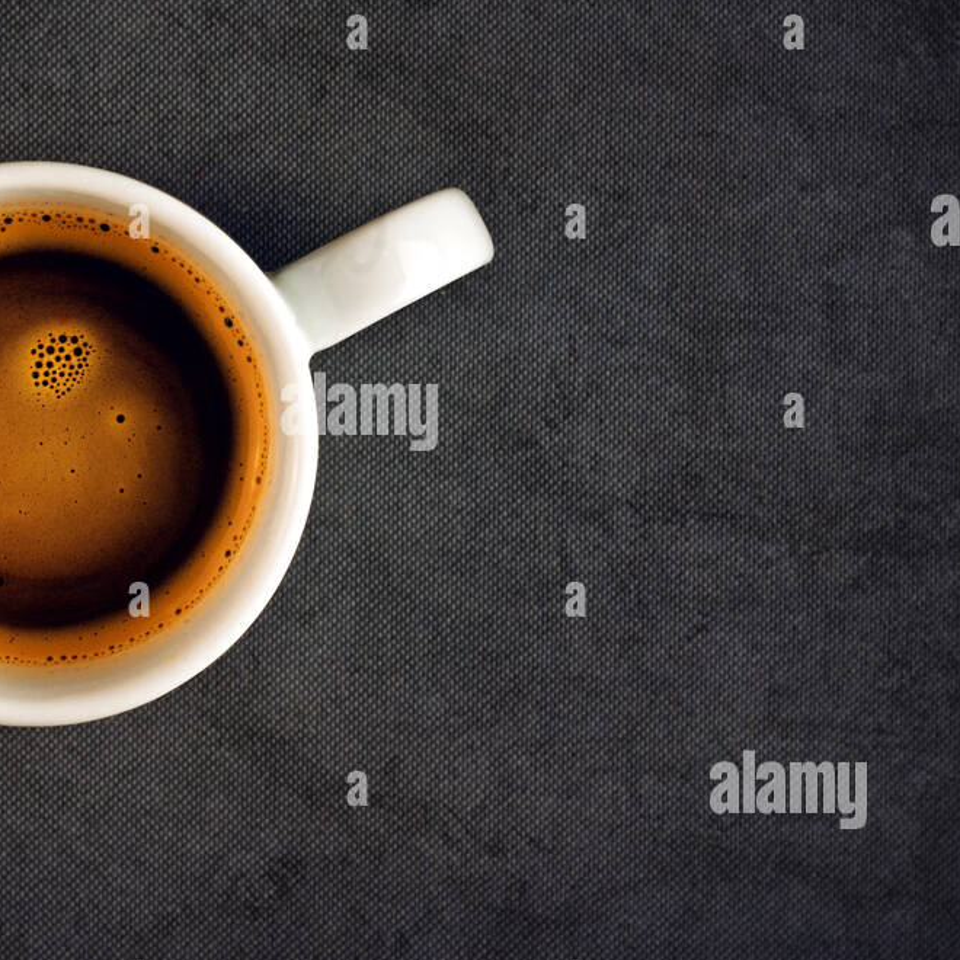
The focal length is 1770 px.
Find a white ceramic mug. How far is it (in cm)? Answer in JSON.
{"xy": [253, 298], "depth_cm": 23.1}
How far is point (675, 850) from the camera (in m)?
0.285
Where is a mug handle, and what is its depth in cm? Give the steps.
Position in the image: (383, 266)
Edge pixels: (294, 312), (480, 218)
Span in pixels = sqrt((480 - 294)**2 + (312 - 218)**2) = 208 px
Real span ~ 2.8 cm
Depth = focal length * real span / span in pixels = 1770 * 2.8 / 208 = 23.8 cm
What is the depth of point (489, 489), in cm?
28.1
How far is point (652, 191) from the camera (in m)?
0.281
